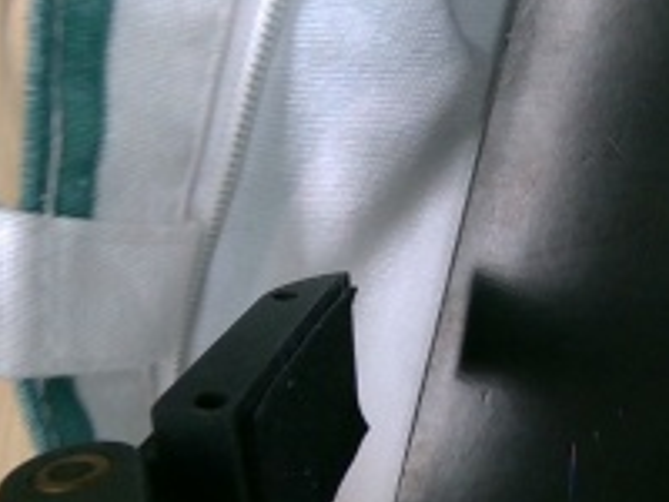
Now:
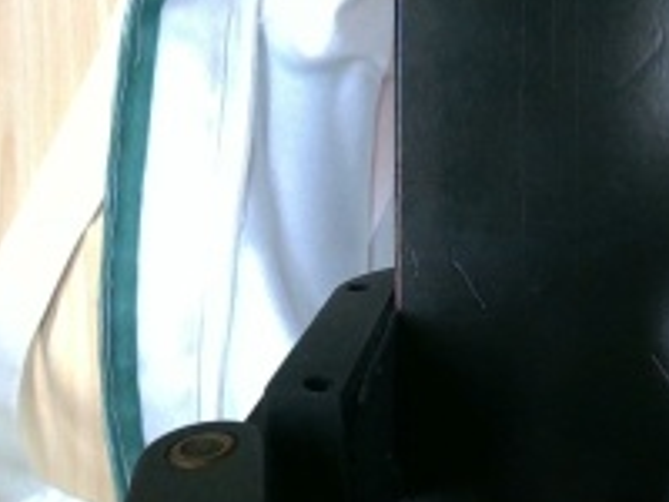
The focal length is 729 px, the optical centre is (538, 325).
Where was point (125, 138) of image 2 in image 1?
out of view
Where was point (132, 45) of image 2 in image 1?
out of view
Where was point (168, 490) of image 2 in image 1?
on the gripper
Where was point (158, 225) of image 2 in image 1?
out of view
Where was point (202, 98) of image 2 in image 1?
out of view
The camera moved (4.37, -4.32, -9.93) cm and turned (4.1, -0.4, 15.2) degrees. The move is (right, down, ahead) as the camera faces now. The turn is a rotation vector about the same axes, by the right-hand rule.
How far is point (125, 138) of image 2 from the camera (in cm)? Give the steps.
In image 1: out of view, so can't triangulate
Depth by eye ≈ 18.6 cm
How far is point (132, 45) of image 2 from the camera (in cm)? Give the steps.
In image 1: out of view, so can't triangulate
Depth by eye ≈ 18.3 cm
